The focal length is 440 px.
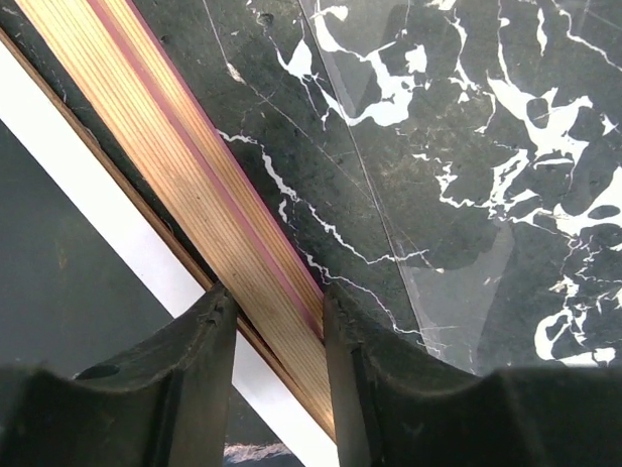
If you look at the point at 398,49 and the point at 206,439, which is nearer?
the point at 206,439

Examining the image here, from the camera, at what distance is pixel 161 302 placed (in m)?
0.148

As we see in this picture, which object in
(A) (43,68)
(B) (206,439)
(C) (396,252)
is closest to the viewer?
(B) (206,439)

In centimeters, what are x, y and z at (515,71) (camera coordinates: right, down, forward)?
(6.0, -4.8, 13.2)

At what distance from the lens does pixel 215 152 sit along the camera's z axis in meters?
0.131

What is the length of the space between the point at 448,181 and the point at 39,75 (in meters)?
0.129

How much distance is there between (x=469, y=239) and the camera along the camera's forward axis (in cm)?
15.1

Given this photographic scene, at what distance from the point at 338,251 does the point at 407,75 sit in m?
0.060

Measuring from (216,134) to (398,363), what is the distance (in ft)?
0.288

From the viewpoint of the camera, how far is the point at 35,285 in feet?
0.474

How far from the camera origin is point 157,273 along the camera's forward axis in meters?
0.144

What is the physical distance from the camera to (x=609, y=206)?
0.489 ft

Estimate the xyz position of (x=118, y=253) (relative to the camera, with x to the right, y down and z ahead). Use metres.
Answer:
(-0.064, 0.007, 0.141)

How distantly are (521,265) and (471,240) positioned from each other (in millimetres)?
21

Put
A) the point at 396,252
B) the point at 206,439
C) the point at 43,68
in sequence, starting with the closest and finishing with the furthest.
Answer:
1. the point at 206,439
2. the point at 43,68
3. the point at 396,252

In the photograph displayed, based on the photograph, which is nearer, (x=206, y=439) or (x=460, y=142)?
(x=206, y=439)

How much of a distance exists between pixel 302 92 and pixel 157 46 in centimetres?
4.4

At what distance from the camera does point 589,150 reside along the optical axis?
14.2cm

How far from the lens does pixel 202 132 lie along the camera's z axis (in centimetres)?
12.9

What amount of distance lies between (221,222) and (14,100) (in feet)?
0.232

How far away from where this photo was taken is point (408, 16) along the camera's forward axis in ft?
0.410

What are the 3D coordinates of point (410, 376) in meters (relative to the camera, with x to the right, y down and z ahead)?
(0.016, 0.023, 0.071)
